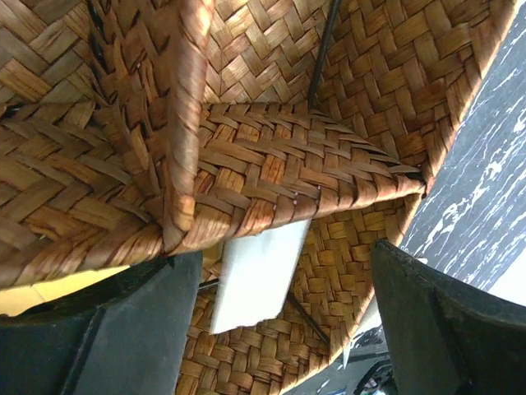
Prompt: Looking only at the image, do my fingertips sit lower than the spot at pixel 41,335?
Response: No.

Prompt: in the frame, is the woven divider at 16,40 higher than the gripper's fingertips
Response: Yes.

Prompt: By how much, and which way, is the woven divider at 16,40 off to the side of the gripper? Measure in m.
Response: Left 0.076 metres.

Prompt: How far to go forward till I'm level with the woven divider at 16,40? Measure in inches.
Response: 0.7 inches.

